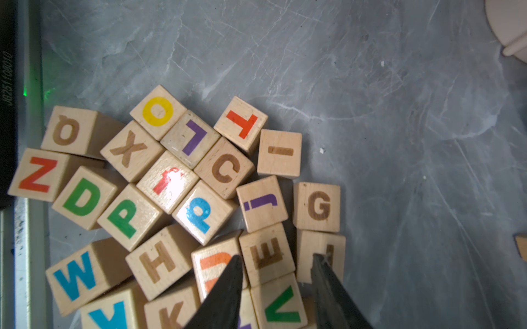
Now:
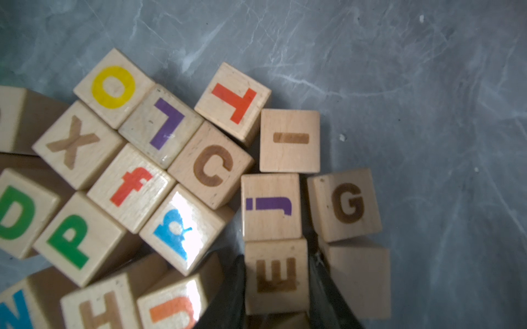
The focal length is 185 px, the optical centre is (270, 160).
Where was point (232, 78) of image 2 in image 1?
[241, 106]
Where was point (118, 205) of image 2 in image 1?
[158, 193]
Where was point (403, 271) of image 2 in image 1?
[367, 254]
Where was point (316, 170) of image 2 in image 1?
[297, 174]
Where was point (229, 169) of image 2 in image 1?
[237, 171]
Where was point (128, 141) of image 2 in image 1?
[166, 149]
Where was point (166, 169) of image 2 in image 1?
[193, 169]
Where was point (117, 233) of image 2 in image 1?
[156, 213]
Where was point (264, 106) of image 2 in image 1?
[263, 127]
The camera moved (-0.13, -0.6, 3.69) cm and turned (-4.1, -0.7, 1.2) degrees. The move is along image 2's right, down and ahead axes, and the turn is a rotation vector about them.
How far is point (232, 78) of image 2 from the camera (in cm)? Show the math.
In image 1: (241, 106)
Lens distortion: small
Without the rotation = (241, 106) rotated by (4.1, 0.7, -1.2) degrees = (241, 92)
Shift in y = 92 − 78 = 14 px
Pixels from centre = 92 − 160 = -68 px
Depth = (focal length × move down − pixels from centre × move ahead) / shift = (185 × (-0.6) − (-68) × 3.69) / 14 = (-111 − (-250.92)) / 14 = 139.92 / 14 = 10.0 cm
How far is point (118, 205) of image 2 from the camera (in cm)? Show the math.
In image 1: (158, 193)
Lens distortion: small
Without the rotation = (158, 193) rotated by (4.1, 0.7, -1.2) degrees = (163, 182)
Shift in x = 163 − 118 = 45 px
Pixels from centre = 163 − 270 = -107 px
Depth = (focal length × move right − pixels from centre × move ahead) / shift = (185 × (-0.13) − (-107) × 3.69) / 45 = (-24.05 − (-394.83)) / 45 = 370.78 / 45 = 8.2 cm
